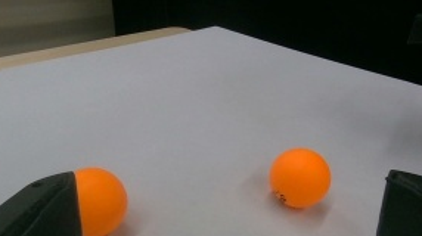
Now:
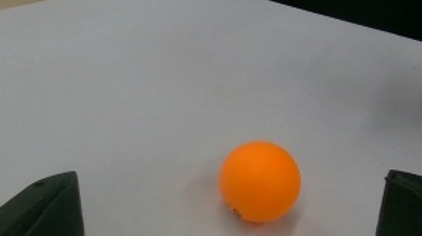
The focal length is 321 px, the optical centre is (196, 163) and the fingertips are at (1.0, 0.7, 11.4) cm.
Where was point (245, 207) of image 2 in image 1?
[290, 193]
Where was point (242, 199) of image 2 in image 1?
[288, 187]
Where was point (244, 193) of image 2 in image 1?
[289, 183]
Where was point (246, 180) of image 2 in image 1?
[291, 172]
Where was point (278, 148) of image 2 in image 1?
[315, 153]
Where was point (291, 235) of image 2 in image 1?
[323, 220]
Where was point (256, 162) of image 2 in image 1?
[298, 161]
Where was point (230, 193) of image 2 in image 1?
[279, 183]
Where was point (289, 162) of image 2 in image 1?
[324, 164]
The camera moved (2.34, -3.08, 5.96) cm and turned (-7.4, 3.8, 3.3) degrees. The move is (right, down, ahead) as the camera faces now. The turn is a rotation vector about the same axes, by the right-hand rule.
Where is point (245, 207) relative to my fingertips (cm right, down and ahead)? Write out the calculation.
Same point in image 1: (290, 193)
Lens distortion: small
With the camera's turn undone = (290, 193) rotated by (7.4, -3.8, -3.3) degrees = (267, 147)
Disparity in y = 147 − 207 = -60 px
Pixels from centre = 147 − 163 = -16 px
Depth = (focal length × move down − pixels from centre × move ahead) ÷ disparity = (321 × (-3.08) − (-16) × 5.96) ÷ (-60) = (-988.68 − (-95.36)) ÷ (-60) = -893.32 ÷ (-60) = 14.9 cm
Right of the camera = (x − centre x) × depth ÷ focal length = (245 − 196) × 14.9 ÷ 321 = 2.3 cm
Down from the camera = (y − centre y) × depth ÷ focal length = (207 − 163) × 14.9 ÷ 321 = 2.0 cm
Offset = (right, down, depth) − fingertips = (2.3, 2.0, 14.9) − (1.0, 0.7, 11.4) = (1.3, 1.3, 3.5) cm
Between the fingers? no
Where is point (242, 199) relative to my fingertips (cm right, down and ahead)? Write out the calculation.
Same point in image 1: (288, 187)
Lens distortion: small
With the camera's turn undone = (288, 187) rotated by (7.4, -3.8, -3.3) degrees = (265, 141)
Disparity in y = 141 − 199 = -58 px
Pixels from centre = 141 − 163 = -22 px
Depth = (focal length × move down − pixels from centre × move ahead) ÷ disparity = (321 × (-3.08) − (-22) × 5.96) ÷ (-58) = (-988.68 − (-131.12)) ÷ (-58) = -857.56 ÷ (-58) = 14.8 cm
Right of the camera = (x − centre x) × depth ÷ focal length = (242 − 196) × 14.8 ÷ 321 = 2.1 cm
Down from the camera = (y − centre y) × depth ÷ focal length = (199 − 163) × 14.8 ÷ 321 = 1.7 cm
Offset = (right, down, depth) − fingertips = (2.1, 1.7, 14.8) − (1.0, 0.7, 11.4) = (1.1, 1.0, 3.4) cm
Between the fingers? no
